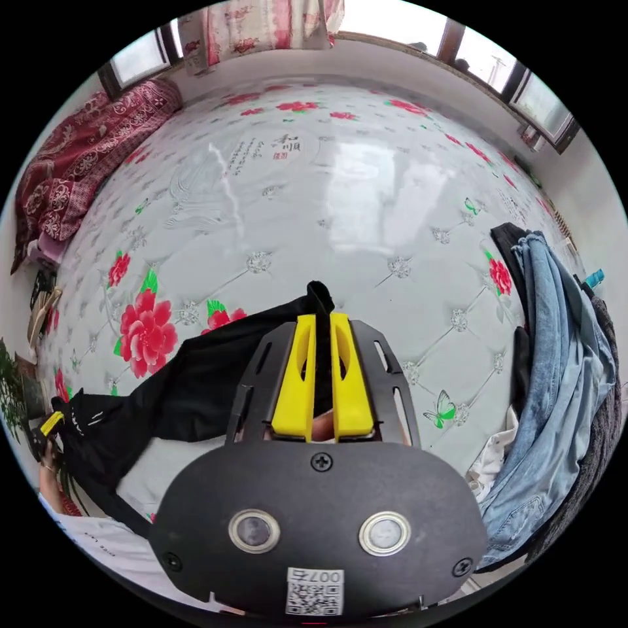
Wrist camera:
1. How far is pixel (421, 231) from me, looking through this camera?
24.5 centimetres
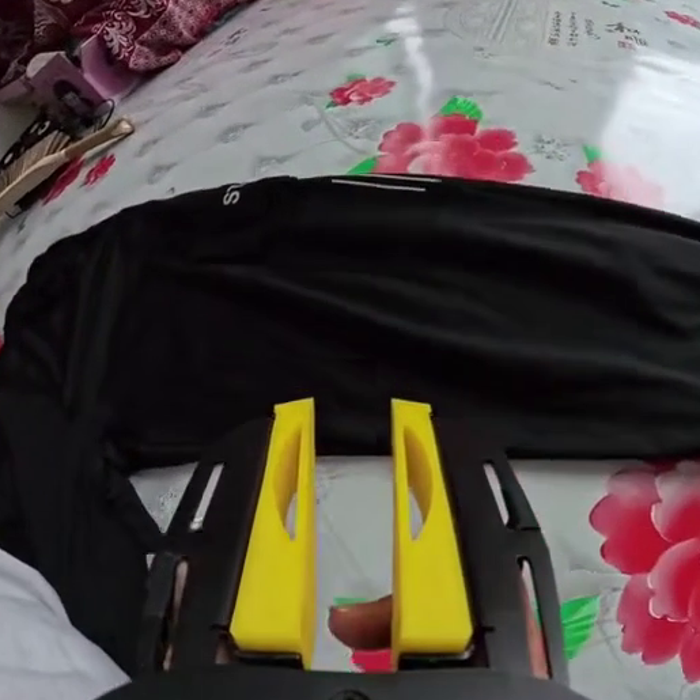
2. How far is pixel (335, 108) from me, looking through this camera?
41.9 centimetres
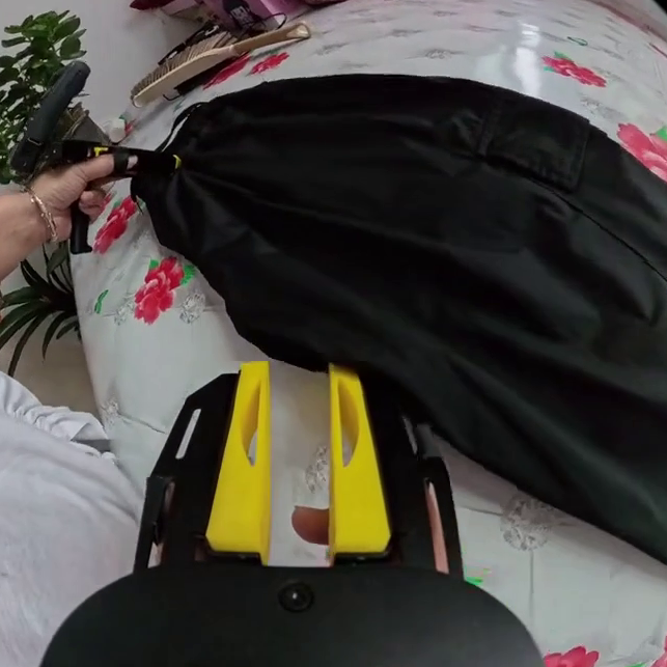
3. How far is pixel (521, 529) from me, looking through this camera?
11.6 centimetres
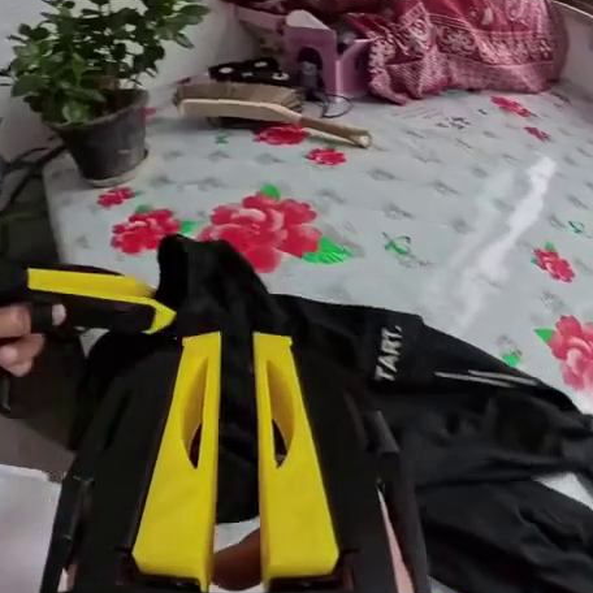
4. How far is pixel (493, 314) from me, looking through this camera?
48.7 centimetres
